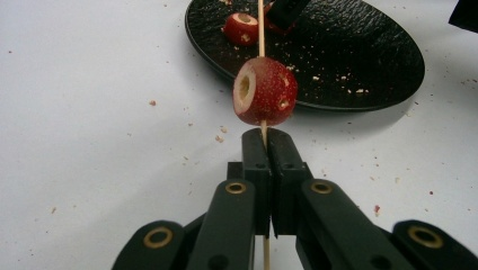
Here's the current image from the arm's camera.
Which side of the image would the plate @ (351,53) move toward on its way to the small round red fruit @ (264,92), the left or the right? left
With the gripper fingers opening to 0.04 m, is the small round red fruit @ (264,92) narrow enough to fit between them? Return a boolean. True
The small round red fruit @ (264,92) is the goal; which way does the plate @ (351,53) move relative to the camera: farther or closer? closer
